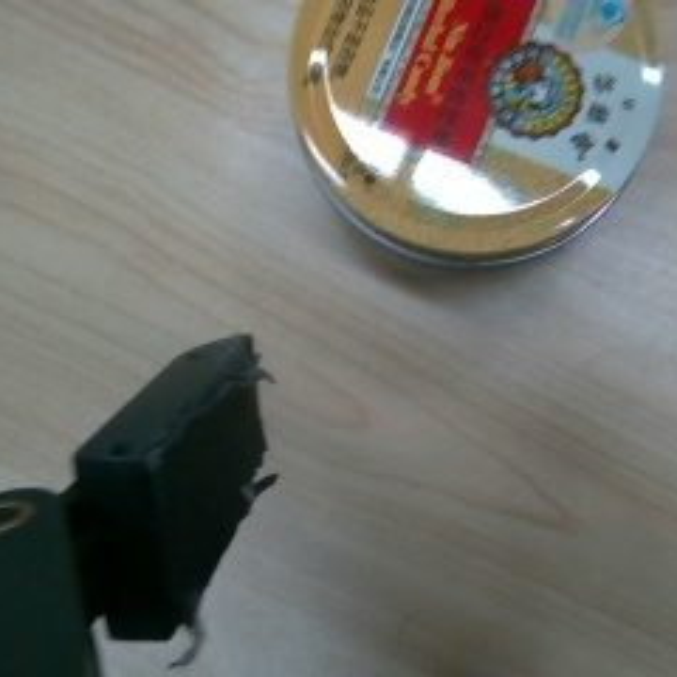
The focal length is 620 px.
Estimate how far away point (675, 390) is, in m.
0.13
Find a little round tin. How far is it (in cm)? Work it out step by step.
Pixel: (475, 105)
Endpoints: (300, 132), (653, 132)
Apparent size = 653 - 300 = 353 px
Actual size ~ 6.4 cm
Depth = focal length * actual size / apparent size = 620 * 6.4 / 353 = 11.2 cm
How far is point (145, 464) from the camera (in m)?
0.06
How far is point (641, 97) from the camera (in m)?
0.11
